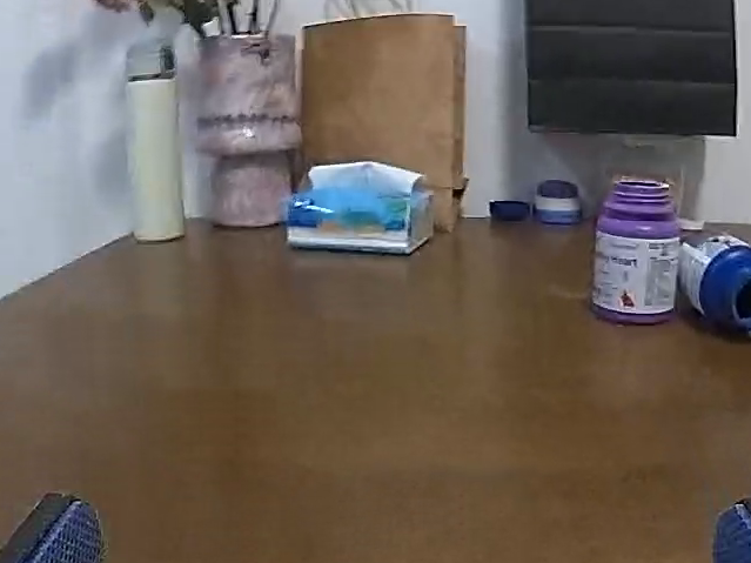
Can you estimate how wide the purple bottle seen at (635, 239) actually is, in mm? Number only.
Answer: 61
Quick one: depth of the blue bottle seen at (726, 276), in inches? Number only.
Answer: 18.3
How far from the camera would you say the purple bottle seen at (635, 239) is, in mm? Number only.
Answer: 489
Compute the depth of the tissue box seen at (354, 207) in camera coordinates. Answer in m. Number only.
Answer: 0.723
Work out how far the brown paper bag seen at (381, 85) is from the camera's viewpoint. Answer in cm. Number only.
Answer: 85.9
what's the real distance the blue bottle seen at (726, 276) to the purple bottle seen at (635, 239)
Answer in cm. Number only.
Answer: 7.0
